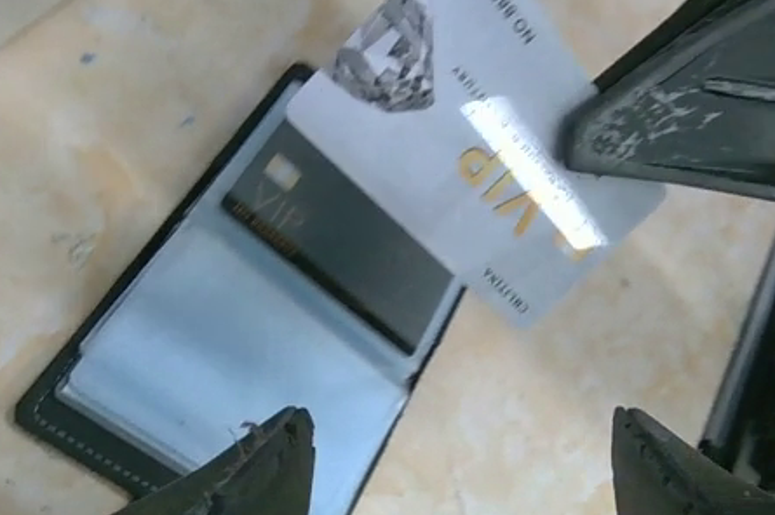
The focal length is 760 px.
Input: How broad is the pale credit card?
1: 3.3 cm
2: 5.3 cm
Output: 2
